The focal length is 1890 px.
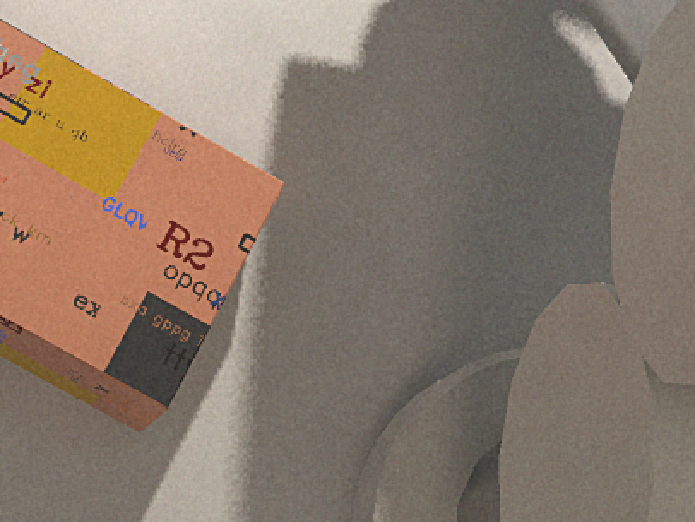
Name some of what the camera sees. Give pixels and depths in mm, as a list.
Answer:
- box [40, 211]: 655 mm

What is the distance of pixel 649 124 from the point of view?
0.524 meters

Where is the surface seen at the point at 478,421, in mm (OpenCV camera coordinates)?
(48, 59, 698)

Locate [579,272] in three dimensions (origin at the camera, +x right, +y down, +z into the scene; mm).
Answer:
(94, 5, 766)

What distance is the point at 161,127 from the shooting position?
2.220ft

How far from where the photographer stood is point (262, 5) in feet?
2.472

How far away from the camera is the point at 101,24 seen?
73.0 centimetres

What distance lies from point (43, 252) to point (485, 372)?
170 millimetres

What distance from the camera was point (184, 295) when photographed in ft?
2.175

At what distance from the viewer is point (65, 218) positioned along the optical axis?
0.657 m

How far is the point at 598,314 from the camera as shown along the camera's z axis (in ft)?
1.785

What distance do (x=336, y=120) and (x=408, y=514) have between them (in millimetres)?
164

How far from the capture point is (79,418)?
0.688 m
